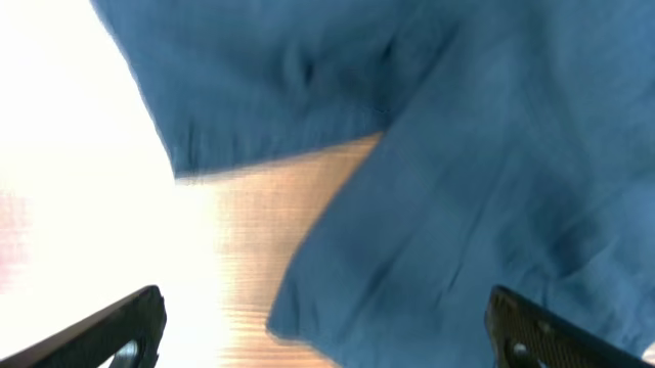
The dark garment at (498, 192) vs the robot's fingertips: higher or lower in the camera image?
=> higher
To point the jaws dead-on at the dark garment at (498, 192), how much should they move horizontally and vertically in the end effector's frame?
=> right: 5 in and down: 2 in
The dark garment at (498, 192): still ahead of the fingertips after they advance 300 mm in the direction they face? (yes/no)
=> no
